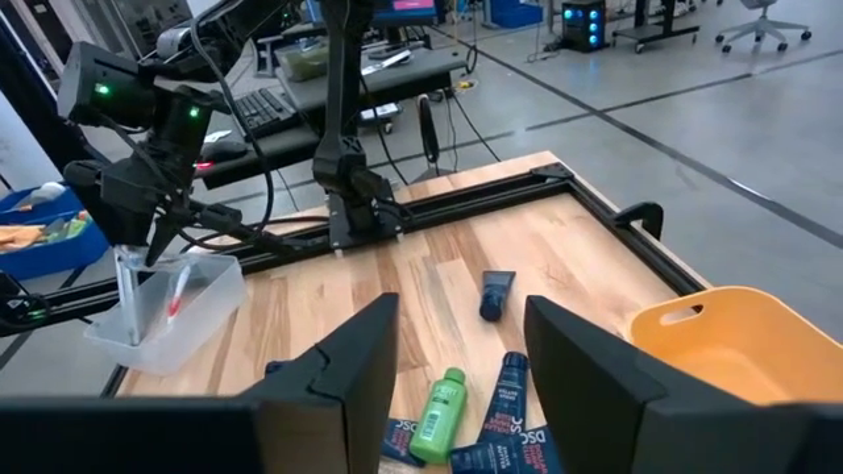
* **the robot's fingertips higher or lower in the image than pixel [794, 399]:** higher
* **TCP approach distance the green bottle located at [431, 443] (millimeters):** 211
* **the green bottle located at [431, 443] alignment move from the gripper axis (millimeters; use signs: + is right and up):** [-3, -263]
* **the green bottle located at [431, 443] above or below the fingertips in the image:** below
